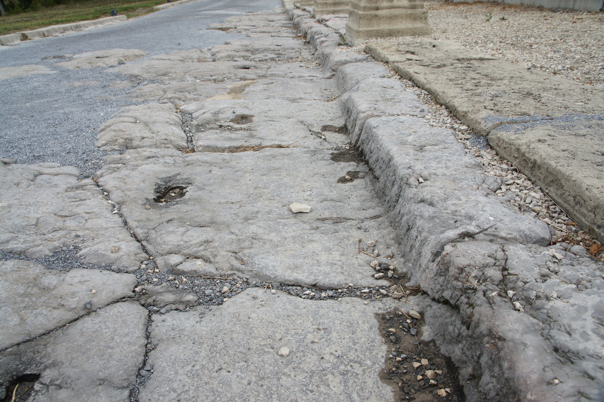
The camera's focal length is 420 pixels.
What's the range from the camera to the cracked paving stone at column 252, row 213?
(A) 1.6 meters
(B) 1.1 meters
(A)

